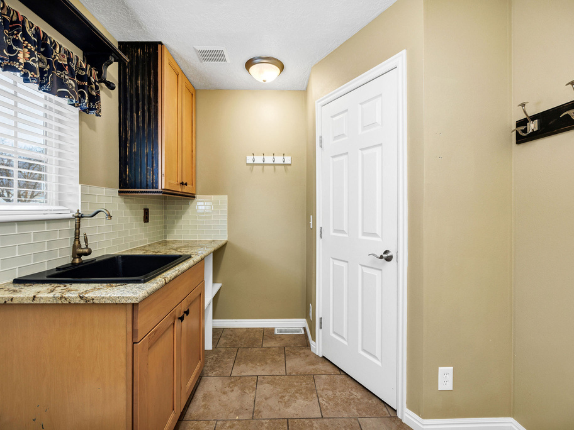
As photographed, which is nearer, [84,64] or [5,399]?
[5,399]

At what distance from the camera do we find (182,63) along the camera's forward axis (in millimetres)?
2295

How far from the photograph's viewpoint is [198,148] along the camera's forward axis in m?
2.79

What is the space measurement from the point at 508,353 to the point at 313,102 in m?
2.19

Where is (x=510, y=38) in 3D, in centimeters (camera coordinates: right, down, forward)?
(122, -97, 145)

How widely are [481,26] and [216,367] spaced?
2827 millimetres

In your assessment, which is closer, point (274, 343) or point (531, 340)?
point (531, 340)

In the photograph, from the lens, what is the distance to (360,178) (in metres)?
1.83

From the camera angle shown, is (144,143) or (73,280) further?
(144,143)

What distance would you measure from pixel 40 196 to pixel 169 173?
83 cm

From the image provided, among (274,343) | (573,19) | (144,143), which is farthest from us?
(274,343)

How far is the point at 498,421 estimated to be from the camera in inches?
57.8

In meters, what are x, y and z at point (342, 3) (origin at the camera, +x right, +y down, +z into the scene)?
(0.34, -1.29, 1.62)

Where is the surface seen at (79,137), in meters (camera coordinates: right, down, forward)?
(-1.23, -0.46, 1.57)

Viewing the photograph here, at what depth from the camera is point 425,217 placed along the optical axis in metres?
1.45

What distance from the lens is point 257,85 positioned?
2714 mm

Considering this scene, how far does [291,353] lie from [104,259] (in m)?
1.63

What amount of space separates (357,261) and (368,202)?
0.43 metres

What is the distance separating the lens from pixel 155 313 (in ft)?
3.77

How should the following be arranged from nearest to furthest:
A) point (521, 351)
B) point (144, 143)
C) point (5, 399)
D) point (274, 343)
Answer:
point (5, 399) → point (521, 351) → point (144, 143) → point (274, 343)

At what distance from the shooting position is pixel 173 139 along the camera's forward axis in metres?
2.18

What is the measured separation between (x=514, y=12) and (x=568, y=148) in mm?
835

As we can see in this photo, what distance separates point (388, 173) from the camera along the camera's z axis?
1.64 m
